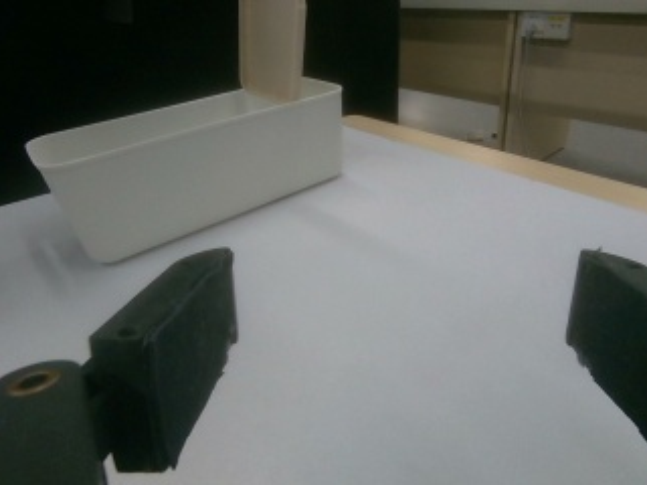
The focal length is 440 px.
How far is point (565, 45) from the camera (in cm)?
152.2
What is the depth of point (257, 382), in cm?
25.5
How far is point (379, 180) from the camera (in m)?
0.476
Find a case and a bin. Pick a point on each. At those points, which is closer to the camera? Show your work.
Case: pixel (271, 47), depth ≈ 41.5 cm
Bin: pixel (187, 168), depth ≈ 37.2 cm
Compare the depths: 37.2 < 41.5
Closer to the camera: bin
